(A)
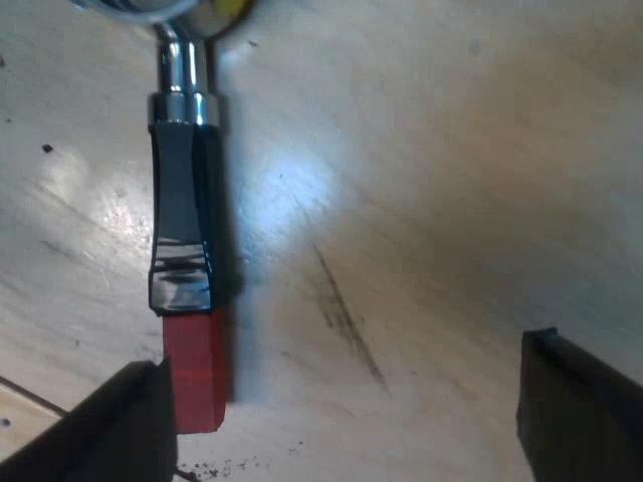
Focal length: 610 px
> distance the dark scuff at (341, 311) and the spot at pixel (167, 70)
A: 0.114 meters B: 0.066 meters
A
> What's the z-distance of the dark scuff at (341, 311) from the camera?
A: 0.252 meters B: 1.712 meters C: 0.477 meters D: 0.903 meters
A
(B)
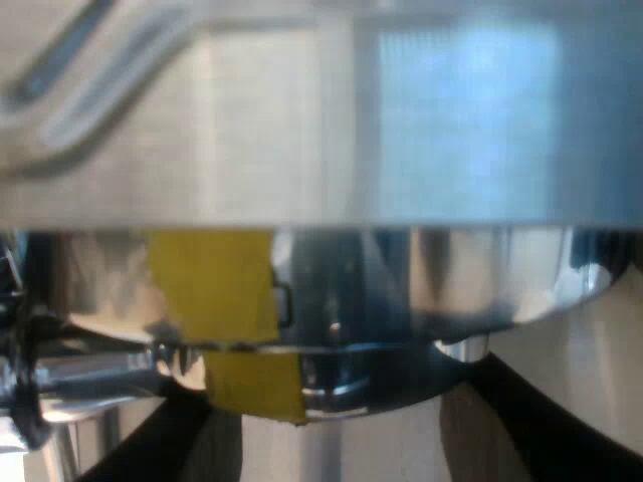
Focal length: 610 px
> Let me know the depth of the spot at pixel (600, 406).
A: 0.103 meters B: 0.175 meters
B
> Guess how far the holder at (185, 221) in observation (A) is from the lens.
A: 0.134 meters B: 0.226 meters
B
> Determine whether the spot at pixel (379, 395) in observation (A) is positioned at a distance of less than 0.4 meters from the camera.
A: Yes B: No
A
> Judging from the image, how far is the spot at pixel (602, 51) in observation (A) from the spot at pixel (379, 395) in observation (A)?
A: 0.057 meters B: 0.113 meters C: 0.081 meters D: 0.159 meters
D
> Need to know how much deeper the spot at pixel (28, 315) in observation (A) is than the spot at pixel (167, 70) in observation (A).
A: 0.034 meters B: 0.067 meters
A
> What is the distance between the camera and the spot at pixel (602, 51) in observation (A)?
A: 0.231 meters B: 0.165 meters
A
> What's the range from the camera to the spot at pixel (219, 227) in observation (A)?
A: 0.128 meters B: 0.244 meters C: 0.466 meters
B
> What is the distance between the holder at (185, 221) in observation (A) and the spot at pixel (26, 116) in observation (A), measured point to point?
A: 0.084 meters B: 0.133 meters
A
